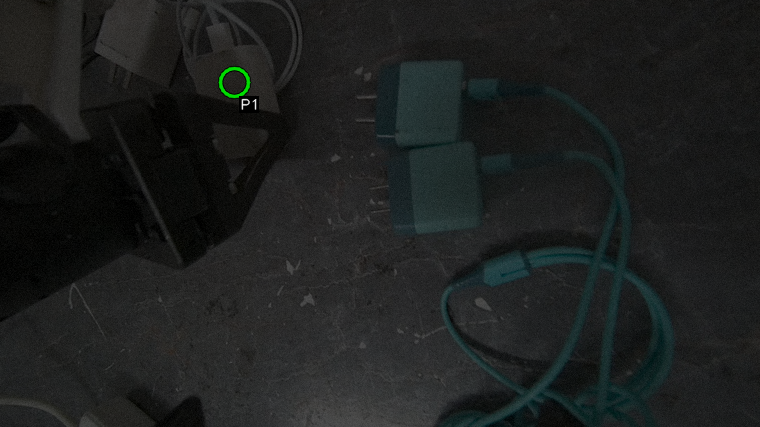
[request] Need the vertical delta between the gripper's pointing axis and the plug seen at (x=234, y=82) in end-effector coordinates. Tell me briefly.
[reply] Just 6.6 centimeters up.
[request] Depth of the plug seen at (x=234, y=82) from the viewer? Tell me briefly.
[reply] 20.2 centimeters, roughly.
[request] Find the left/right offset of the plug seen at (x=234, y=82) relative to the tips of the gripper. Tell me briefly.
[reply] About 8.0 centimeters left.
